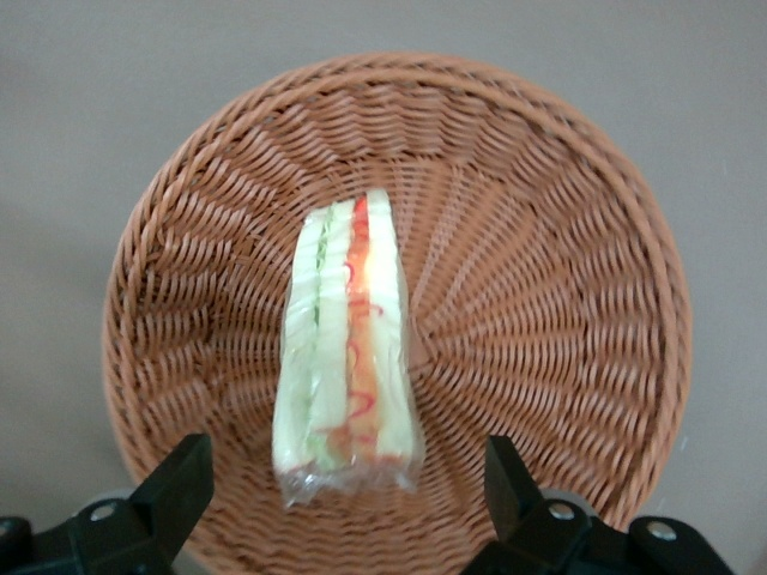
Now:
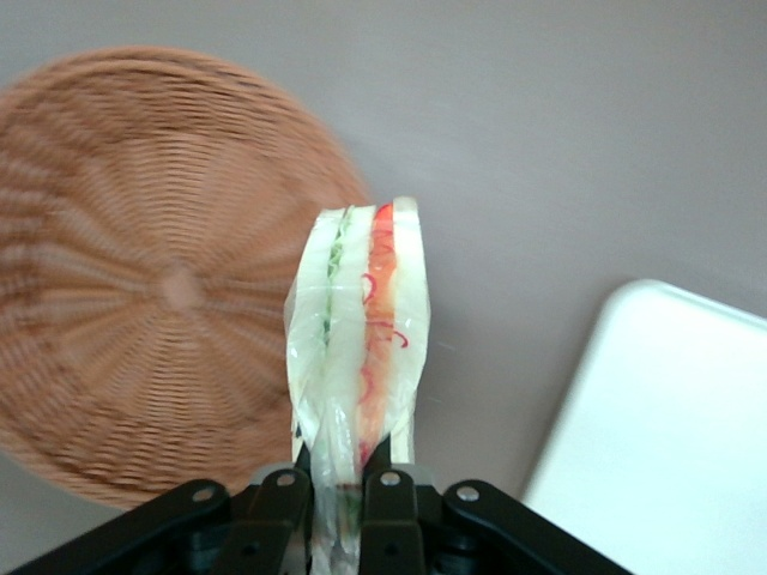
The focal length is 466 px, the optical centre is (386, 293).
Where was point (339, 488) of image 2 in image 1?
moved
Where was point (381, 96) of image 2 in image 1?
[659, 148]
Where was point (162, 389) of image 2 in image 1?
hidden
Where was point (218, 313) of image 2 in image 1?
[438, 380]
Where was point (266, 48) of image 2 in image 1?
[536, 75]
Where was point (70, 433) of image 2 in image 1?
[242, 512]
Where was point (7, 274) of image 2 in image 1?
[196, 303]
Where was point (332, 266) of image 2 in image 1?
moved
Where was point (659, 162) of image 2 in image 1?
out of view
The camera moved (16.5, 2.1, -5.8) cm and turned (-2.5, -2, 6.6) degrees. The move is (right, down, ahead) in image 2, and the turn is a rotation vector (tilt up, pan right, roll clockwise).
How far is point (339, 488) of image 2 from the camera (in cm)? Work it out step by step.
In image 1: it moved, so can't triangulate
Estimated depth ~ 12.5 cm
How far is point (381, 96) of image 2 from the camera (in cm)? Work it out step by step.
In image 1: (659, 148)
Lens distortion: small
Without the rotation = (659, 148) rotated by (2.5, 2, -6.6) degrees = (665, 89)
Disparity in x = 665 - 381 = 284 px
Pixels from centre = 665 - 386 = 279 px
Depth = (focal length * move right - pixels from centre * move ahead) / disparity = (466 * 16.5 - 279 * (-5.8)) / 284 = (7689 - (-1618.2)) / 284 = 9307.2 / 284 = 32.8 cm
